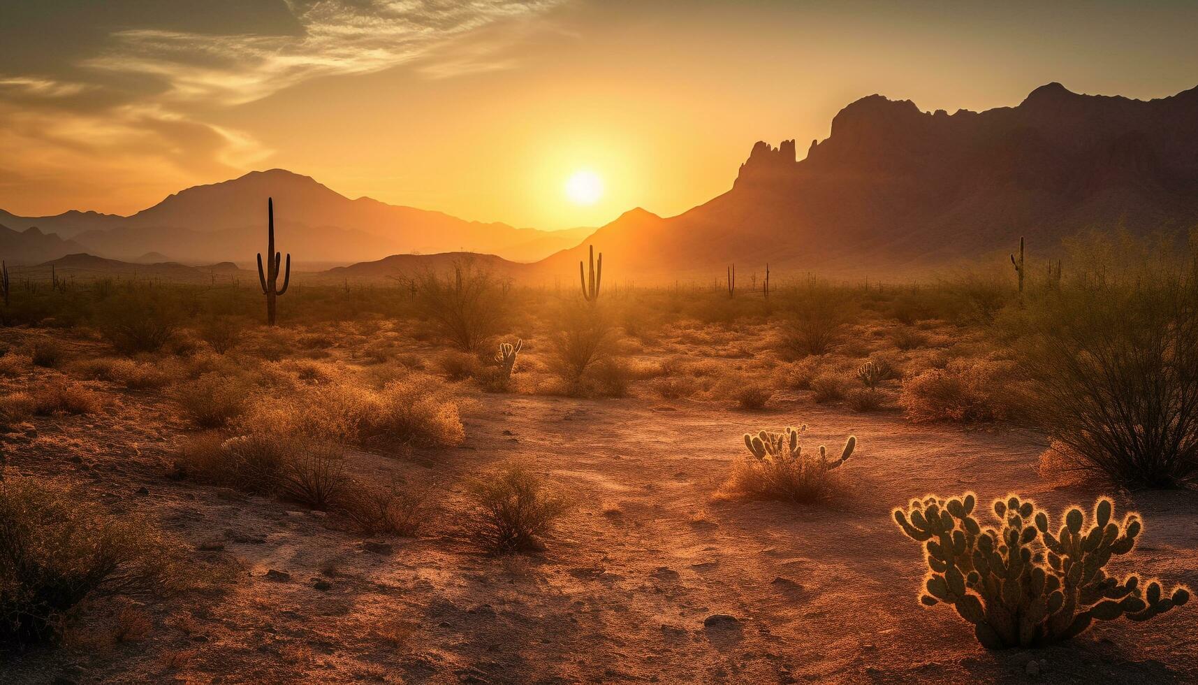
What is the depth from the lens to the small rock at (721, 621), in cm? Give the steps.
Edge pixels: (703, 621), (739, 619)
True span across the view ≈ 27.7 cm
Apparent span = √((739 − 703)² + (621 − 619)²) = 36 px
Focal length ≈ 730 px
Depth = focal length × true span / apparent span = 730 × 27.7 / 36 = 561.7 cm
